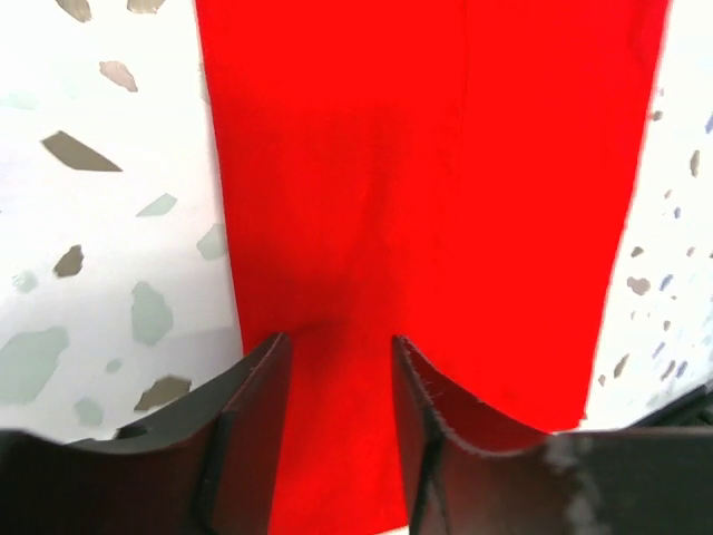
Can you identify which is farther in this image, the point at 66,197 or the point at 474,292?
the point at 474,292

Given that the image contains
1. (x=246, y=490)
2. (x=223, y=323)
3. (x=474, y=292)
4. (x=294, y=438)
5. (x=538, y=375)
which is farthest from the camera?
(x=538, y=375)

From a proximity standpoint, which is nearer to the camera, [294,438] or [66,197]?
[66,197]

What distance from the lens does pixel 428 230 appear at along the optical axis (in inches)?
6.82

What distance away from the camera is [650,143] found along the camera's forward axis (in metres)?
0.241

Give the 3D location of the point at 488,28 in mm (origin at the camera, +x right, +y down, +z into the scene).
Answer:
(46, -90, 159)

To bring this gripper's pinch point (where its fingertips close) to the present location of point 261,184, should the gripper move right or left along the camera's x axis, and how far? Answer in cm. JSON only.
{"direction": "left", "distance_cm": 2.6}

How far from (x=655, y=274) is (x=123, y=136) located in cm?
31.2

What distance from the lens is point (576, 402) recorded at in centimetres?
26.9

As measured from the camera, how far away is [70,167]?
0.118 m

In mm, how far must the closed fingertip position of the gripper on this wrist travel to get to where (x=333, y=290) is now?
25

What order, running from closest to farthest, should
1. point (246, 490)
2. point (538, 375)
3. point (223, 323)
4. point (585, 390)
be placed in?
point (246, 490)
point (223, 323)
point (538, 375)
point (585, 390)

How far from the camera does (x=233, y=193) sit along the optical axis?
0.460 feet

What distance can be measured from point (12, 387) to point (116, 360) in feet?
0.090

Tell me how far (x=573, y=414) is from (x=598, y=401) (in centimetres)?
4.3

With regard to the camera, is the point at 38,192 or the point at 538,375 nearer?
the point at 38,192

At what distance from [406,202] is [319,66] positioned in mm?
56

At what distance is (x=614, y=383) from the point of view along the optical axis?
0.302 metres

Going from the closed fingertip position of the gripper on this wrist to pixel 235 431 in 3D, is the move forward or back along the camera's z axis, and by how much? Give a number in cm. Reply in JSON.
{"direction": "back", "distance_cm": 6.7}

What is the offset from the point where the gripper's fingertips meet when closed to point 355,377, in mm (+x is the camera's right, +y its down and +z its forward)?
(5, 19, 30)

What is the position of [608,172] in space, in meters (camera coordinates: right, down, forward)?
(0.127, -0.051, 0.223)

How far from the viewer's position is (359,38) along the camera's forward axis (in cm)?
14.0

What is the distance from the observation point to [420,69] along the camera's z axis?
151mm

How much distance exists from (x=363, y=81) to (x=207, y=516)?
13.0 cm

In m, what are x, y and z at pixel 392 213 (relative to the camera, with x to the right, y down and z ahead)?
(0.011, -0.022, 0.164)

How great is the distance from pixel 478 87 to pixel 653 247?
0.616 ft

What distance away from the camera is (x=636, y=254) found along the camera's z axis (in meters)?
0.267
